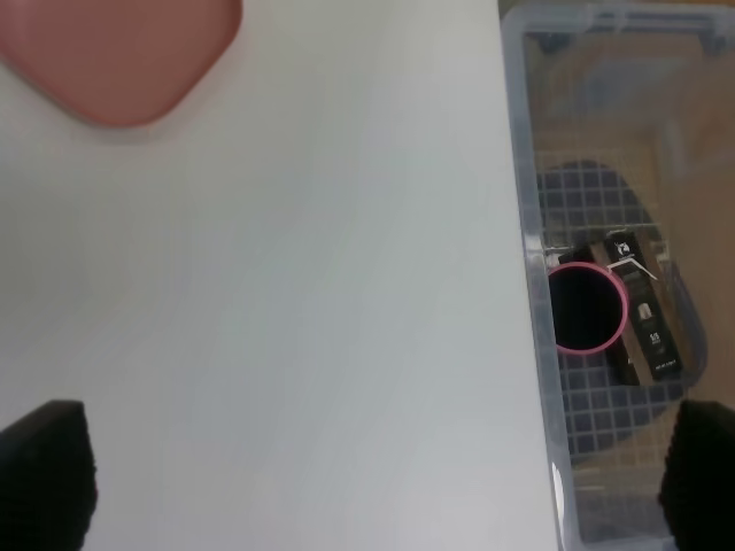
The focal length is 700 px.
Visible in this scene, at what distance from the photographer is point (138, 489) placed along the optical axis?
40.8cm

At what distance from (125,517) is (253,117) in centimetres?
25.7

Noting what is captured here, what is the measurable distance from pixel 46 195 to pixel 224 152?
10.9cm

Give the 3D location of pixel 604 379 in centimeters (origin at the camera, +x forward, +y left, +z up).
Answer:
(71.9, -24.0, -10.5)

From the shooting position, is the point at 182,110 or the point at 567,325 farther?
the point at 567,325

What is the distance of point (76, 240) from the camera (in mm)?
424

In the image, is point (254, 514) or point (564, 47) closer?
point (254, 514)

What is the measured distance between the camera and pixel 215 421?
0.423m

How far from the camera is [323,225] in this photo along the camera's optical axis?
45.8 cm

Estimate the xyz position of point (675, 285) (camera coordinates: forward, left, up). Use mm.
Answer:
(742, -322, -9)

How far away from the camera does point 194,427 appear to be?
420 millimetres

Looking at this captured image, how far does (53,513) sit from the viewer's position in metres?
0.104

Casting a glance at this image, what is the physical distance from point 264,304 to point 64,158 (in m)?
0.150

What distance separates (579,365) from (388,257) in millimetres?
340

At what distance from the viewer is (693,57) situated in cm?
61.1

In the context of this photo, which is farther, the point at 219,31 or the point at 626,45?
the point at 626,45

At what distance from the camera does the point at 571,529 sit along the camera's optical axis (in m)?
0.457
